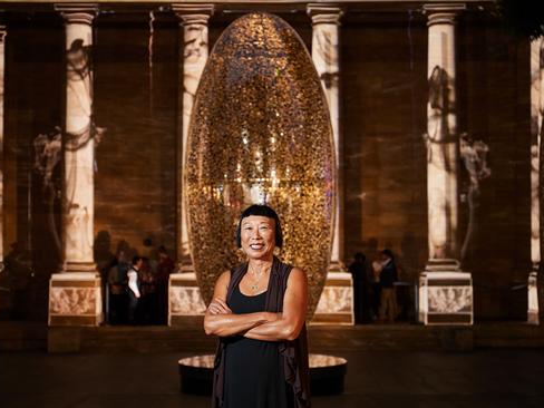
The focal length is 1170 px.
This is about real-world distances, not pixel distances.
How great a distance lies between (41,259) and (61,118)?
3.98 meters

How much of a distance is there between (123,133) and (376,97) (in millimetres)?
6370

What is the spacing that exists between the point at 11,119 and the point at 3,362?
33.2 feet

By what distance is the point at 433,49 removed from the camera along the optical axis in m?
25.8

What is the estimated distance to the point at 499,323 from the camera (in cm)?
2425

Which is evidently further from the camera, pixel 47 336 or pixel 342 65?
pixel 342 65

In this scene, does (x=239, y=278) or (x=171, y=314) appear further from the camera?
(x=171, y=314)

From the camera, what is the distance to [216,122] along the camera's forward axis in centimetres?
1442

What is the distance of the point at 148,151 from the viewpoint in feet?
95.7

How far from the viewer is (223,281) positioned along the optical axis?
6951 mm

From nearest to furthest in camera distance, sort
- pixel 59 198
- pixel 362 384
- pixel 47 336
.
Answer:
pixel 362 384 → pixel 47 336 → pixel 59 198

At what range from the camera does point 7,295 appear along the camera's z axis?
27.5 m

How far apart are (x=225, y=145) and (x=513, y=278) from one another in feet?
51.6

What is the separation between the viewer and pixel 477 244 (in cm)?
2888

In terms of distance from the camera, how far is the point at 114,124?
29146 mm

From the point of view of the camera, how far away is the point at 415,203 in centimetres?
2912

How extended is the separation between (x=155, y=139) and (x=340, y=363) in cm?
1502

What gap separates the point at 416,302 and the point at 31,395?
42.2 feet

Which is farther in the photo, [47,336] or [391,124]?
[391,124]

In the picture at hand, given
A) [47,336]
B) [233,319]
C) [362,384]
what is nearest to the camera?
[233,319]

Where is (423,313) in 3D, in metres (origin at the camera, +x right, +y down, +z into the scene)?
(3.26, 2.37, 25.29)

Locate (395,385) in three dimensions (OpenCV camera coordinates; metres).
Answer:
(1.76, 2.58, 16.72)

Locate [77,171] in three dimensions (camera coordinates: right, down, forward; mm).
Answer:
(-4245, -718, 25550)
